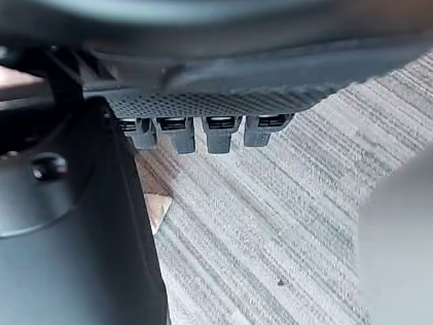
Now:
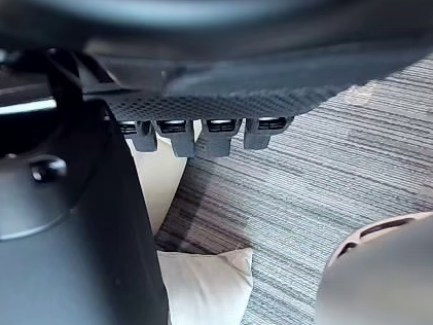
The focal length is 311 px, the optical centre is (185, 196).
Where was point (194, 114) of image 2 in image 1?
on the gripper
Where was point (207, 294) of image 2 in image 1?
hidden
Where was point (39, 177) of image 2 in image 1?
on the gripper
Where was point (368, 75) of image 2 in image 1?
on the gripper
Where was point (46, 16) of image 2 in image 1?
on the gripper
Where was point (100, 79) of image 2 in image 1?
on the gripper
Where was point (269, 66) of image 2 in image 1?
on the gripper
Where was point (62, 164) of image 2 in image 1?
on the gripper
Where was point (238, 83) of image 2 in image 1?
on the gripper
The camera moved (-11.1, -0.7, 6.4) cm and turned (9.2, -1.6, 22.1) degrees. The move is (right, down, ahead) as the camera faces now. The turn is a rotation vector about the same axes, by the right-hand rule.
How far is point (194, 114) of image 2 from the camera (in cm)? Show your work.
Match in image 1: it moves with the camera, so can't triangulate
Estimated depth ≈ 8.4 cm
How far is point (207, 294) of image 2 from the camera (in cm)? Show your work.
Match in image 1: hidden, so can't triangulate
Estimated depth ≈ 49.4 cm
